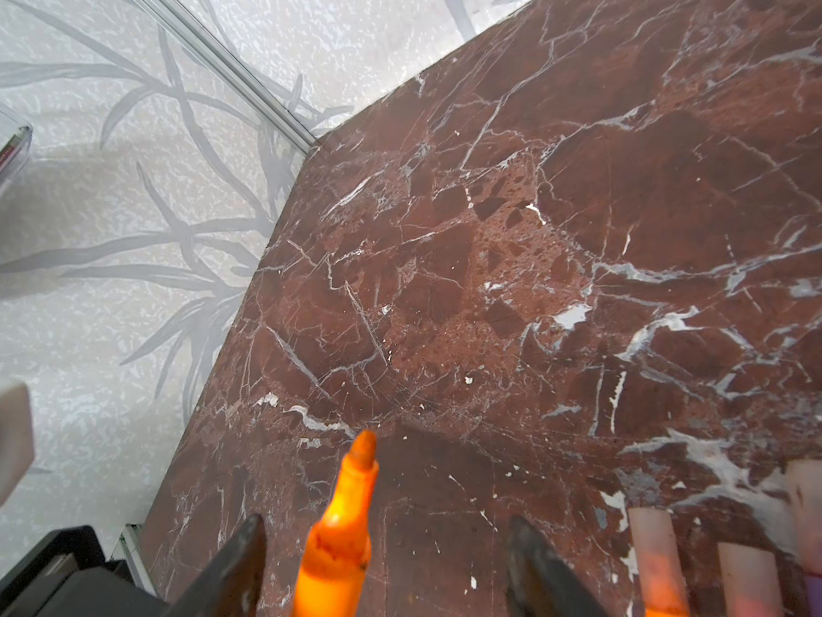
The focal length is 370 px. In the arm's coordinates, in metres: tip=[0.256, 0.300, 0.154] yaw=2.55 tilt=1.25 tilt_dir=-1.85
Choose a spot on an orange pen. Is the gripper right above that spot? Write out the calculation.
Orange pen: at (336, 557)
Spot straight below the gripper: (375, 532)
Offset right in the picture ≈ 0.002 m
Offset up in the picture ≈ -0.007 m
Picture right, in the arm's axes = (cos(yaw), sin(yaw)) = (cos(2.55), sin(2.55)) = (-0.830, 0.558)
Picture up, in the arm's axes = (-sin(yaw), cos(yaw)) = (-0.558, -0.830)
Move = offset right · picture right + offset up · picture up = 0.002 · (-0.830, 0.558) + (-0.007) · (-0.558, -0.830) = (0.002, 0.007) m
Target = tip + move = (0.256, 0.300) + (0.002, 0.007) = (0.258, 0.307) m
Distance to move = √(0.002² + 0.007²) = 0.007 m
Lined up (within 0.02 m)? 0.007 < 0.02, so yes
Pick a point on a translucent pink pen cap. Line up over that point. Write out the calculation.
Translucent pink pen cap: at (747, 564)
Spot straight below the gripper: (375, 532)
Offset right in the picture ≈ 0.064 m
Offset up in the picture ≈ -0.003 m
Picture right, in the arm's axes = (cos(yaw), sin(yaw)) = (cos(2.55), sin(2.55)) = (-0.830, 0.558)
Picture up, in the arm's axes = (-sin(yaw), cos(yaw)) = (-0.558, -0.830)
Move = offset right · picture right + offset up · picture up = 0.064 · (-0.830, 0.558) + (-0.003) · (-0.558, -0.830) = (-0.051, 0.038) m
Target = tip + move = (0.256, 0.300) + (-0.051, 0.038) = (0.205, 0.338) m
Distance to move = √((-0.051)² + 0.038²) = 0.064 m
Lined up before moving (within 0.02 m)? 0.064 ≥ 0.02, so no
